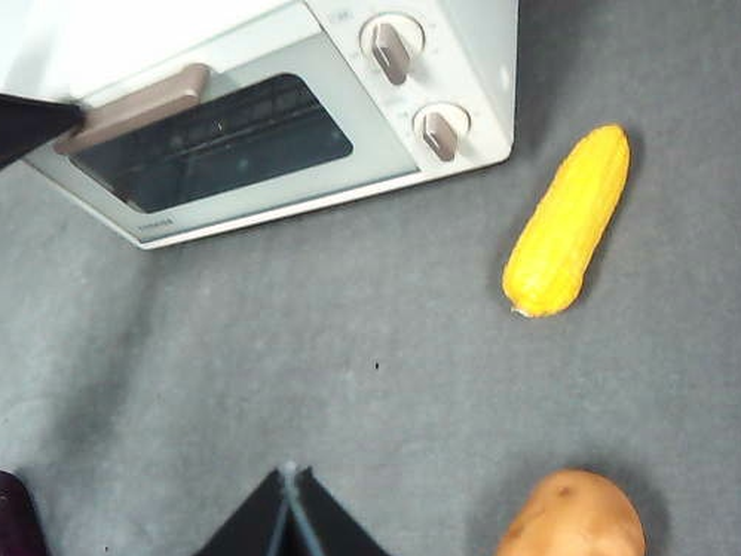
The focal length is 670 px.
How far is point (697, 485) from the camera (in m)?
0.353
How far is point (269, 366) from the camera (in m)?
0.544
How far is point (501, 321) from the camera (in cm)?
44.8
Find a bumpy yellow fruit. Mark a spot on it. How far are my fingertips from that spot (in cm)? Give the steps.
Where the fingertips would meet: pixel (294, 483), depth ~ 13.4 cm
Bumpy yellow fruit: pixel (542, 278), depth ~ 40.2 cm
Ahead = object depth - fingertip depth = 40.2 - 13.4 = 26.8 cm
Right of the fingertips ~ 14.8 cm
Down from the fingertips ~ -7.1 cm
Total distance = sqrt(ahead**2 + right**2 + down**2) = sqrt(26.8**2 + 14.8**2 + (-7.1)**2) = 31.4 cm
